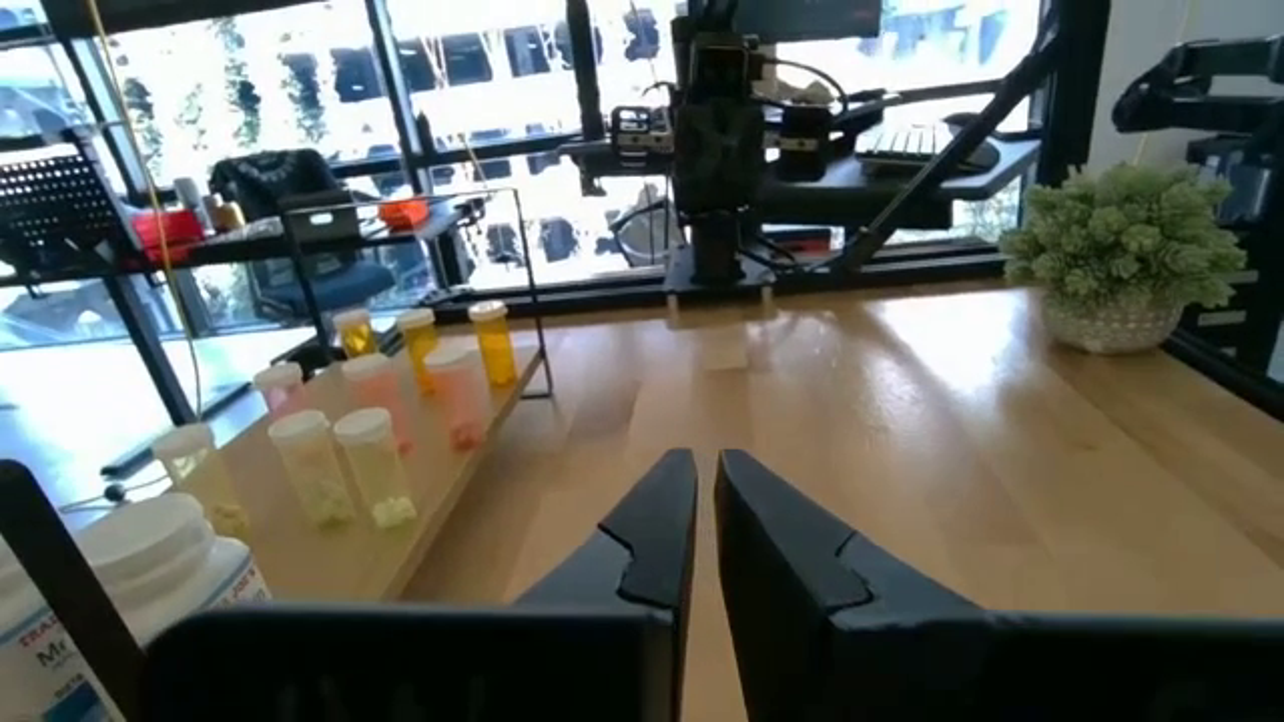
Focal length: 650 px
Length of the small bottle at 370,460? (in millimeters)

65 millimeters.

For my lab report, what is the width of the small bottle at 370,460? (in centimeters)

2.7 centimeters.

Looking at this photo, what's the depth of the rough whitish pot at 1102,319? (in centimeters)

50.1 centimeters.

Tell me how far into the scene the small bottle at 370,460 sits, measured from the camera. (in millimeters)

341 millimeters.

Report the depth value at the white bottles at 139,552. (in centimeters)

21.0 centimeters.

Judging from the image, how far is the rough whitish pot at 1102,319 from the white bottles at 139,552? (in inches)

23.8 inches.

